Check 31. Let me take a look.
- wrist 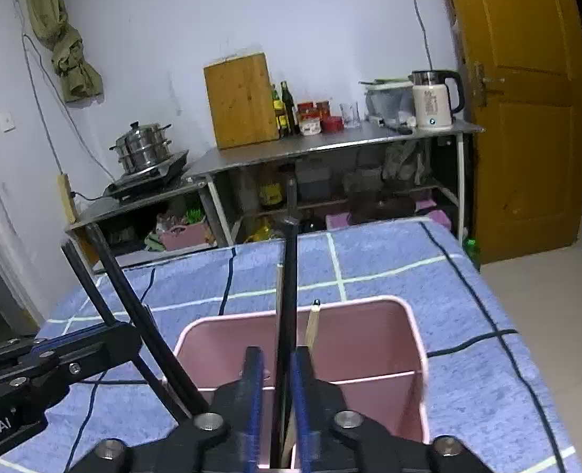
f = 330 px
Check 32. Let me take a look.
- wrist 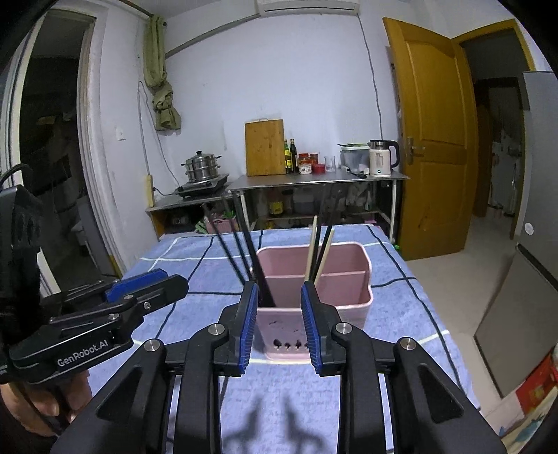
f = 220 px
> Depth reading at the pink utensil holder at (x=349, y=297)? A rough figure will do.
27 centimeters
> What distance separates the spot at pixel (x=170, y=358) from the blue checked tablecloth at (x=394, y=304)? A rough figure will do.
38 centimeters
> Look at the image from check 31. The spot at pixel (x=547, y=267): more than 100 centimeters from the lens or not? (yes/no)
Yes
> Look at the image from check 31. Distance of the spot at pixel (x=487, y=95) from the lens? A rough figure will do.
110 centimeters
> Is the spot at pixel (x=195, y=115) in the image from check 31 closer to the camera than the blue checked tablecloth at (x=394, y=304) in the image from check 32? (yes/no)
No
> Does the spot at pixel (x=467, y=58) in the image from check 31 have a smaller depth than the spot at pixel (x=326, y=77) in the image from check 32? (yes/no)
Yes
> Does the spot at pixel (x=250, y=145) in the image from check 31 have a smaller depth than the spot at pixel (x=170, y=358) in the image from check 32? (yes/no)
No
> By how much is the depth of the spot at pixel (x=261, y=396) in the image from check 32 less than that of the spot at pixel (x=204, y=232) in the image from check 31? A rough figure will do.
109 centimeters
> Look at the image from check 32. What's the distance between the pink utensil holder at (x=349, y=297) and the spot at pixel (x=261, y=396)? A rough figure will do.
18 centimeters
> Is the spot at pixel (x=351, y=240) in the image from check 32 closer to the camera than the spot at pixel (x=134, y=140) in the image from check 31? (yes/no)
Yes
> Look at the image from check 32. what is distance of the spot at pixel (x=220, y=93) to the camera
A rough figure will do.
144 centimeters
